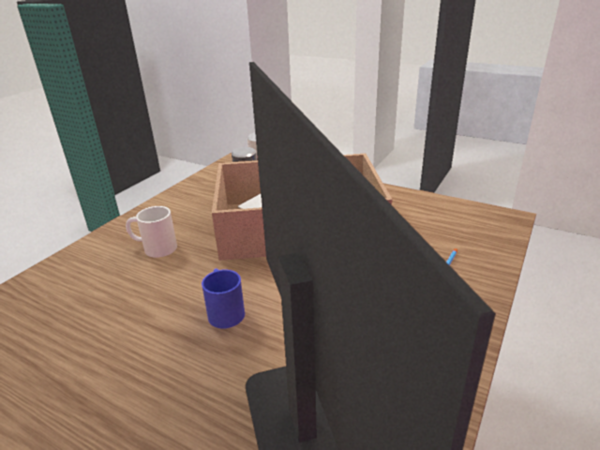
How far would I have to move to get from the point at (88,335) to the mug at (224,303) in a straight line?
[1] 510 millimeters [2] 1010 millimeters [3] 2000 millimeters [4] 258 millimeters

[4] 258 millimeters

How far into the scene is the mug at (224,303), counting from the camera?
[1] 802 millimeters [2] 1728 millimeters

[1] 802 millimeters

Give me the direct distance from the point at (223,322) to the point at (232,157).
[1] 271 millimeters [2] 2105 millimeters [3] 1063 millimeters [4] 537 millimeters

[4] 537 millimeters

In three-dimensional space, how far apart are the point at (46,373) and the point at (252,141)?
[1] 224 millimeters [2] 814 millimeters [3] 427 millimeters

[2] 814 millimeters

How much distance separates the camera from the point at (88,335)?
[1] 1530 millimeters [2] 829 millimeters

[2] 829 millimeters

